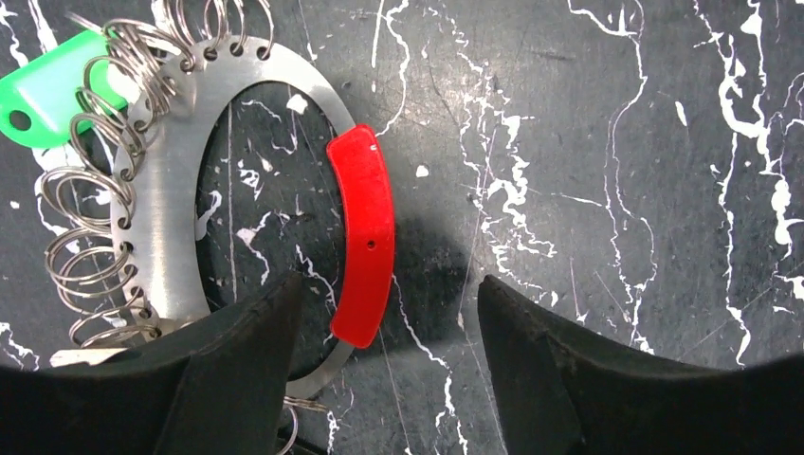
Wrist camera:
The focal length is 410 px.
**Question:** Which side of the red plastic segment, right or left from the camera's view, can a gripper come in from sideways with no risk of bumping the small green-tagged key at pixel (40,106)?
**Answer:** right

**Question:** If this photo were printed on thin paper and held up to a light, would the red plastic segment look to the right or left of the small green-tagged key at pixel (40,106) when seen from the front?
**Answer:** right

